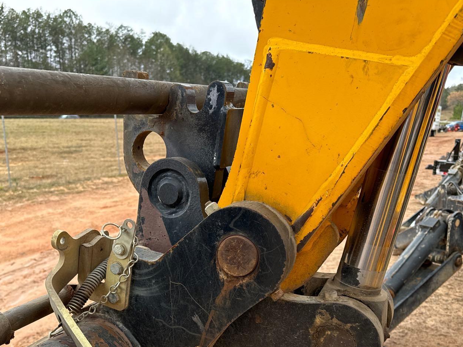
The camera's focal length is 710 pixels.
<question>How broad is the coil spring at (87, 288), in cm?</question>
<answer>roughly 2.3 centimeters</answer>
<question>What depth would a depth sensor at the camera report for the metal chain at (110, 288), in cm?</question>
<answer>roughly 113.4 centimeters</answer>
<question>Give the 3D distance separating the coil spring at (87, 288) and the metal chain at (110, 288). Report lengths in cm.</question>
<answer>roughly 3.7 centimeters</answer>
